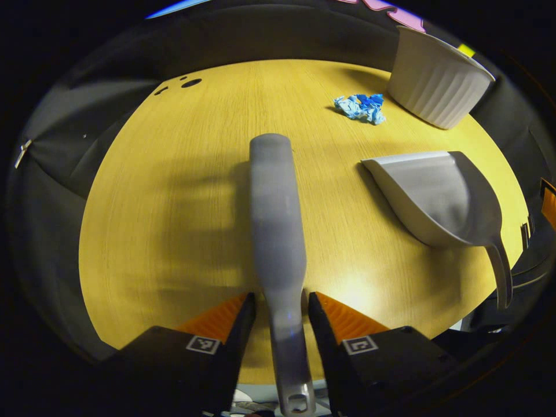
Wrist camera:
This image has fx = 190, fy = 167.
Operator: Say whether the spot at pixel 179,255 sits closer to the lens than the spot at pixel 227,146 does. Answer in JSON.
Robot: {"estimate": true}
Operator: In this picture, how far from the camera is the dustpan @ 433,197? In inches, please. Answer in JSON.
Robot: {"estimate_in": 6.7}
Operator: Quick one: depth of the spot at pixel 216,196? In inches, please. Answer in JSON.
Robot: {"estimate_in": 7.2}
Operator: How far into the scene is the spot at pixel 217,171, counting from the camera? In inches, please. Answer in JSON.
Robot: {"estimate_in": 7.8}
